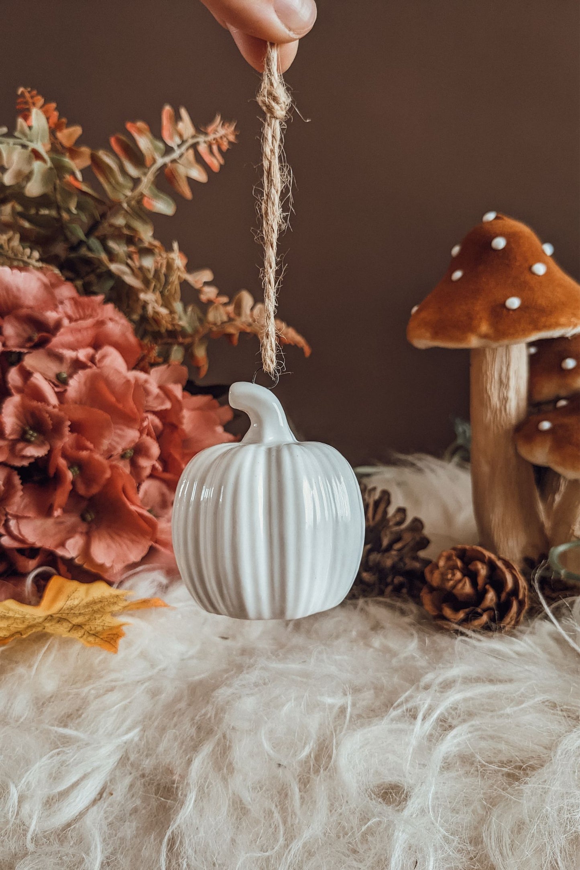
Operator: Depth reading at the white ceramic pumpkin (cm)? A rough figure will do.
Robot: About 23 cm.
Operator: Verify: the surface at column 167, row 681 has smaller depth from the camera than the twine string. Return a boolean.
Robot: False
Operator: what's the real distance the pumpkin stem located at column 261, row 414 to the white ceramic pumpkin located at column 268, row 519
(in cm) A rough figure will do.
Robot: About 3 cm.
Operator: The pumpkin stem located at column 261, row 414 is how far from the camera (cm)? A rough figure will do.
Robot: About 24 cm.
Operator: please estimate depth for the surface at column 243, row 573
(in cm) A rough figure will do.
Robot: About 23 cm.
